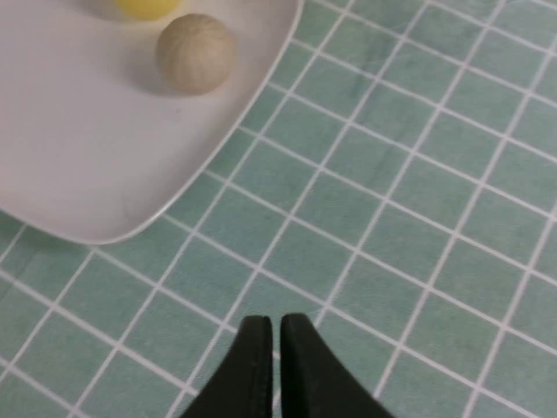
range the plate @ (43, 145) to the beige bun @ (195, 54) ... 120 mm
the beige bun @ (195, 54) observed depth ... 338 mm
point (163, 395) depth from viewpoint ... 299 mm
distance camera to the plate @ (43, 145) ... 350 mm
3D dist point (20, 245) to point (511, 195) ... 321 mm
camera range to point (20, 245) ... 333 mm
